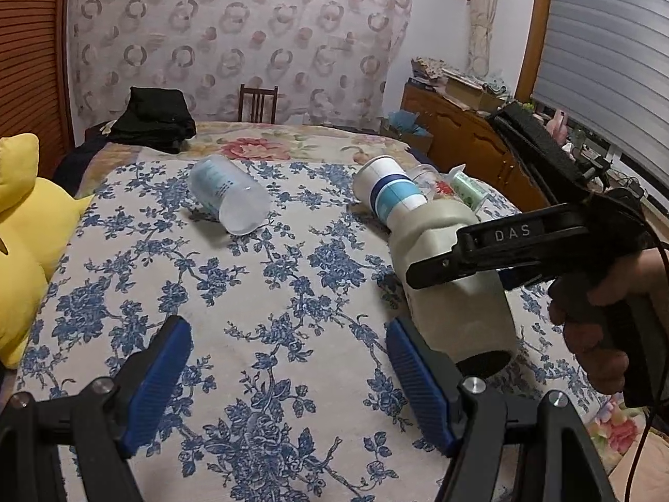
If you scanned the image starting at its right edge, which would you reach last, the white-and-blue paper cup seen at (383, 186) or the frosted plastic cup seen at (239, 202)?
The frosted plastic cup
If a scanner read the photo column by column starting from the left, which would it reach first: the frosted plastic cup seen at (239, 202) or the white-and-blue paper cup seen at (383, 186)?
The frosted plastic cup
